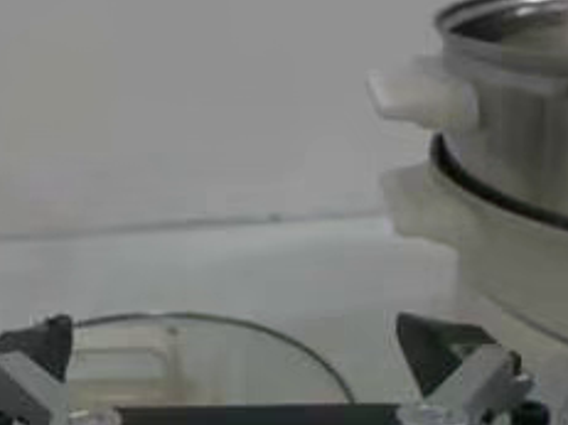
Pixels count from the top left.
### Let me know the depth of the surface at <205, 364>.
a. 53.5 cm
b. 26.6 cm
a. 53.5 cm

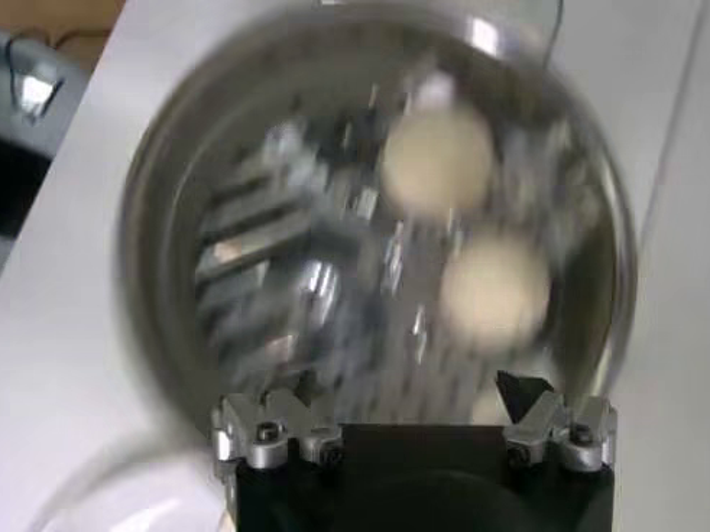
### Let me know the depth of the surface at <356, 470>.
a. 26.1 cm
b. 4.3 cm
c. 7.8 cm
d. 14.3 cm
d. 14.3 cm

